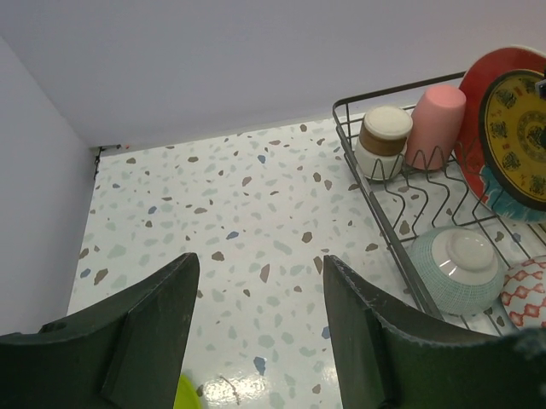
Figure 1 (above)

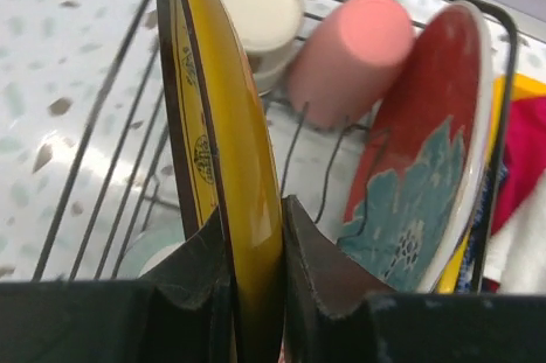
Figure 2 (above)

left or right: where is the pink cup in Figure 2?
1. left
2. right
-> 2.
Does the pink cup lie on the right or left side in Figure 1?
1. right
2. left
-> 1.
